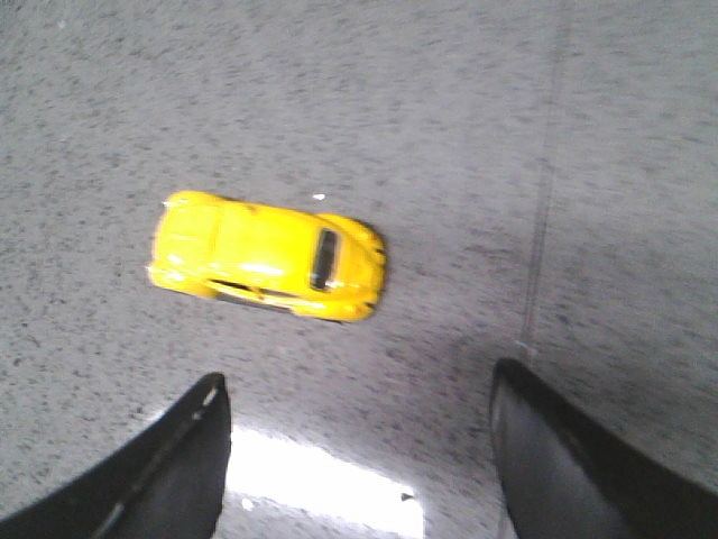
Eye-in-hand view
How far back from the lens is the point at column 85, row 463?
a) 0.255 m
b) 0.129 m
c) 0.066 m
a
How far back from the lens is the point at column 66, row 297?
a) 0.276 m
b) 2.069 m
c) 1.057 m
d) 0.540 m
a
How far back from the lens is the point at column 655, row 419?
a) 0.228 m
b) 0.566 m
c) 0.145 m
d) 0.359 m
a
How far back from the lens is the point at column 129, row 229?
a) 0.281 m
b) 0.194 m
a
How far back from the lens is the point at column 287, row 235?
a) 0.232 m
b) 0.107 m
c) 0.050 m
a
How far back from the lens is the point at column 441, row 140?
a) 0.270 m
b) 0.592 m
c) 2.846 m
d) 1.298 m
a
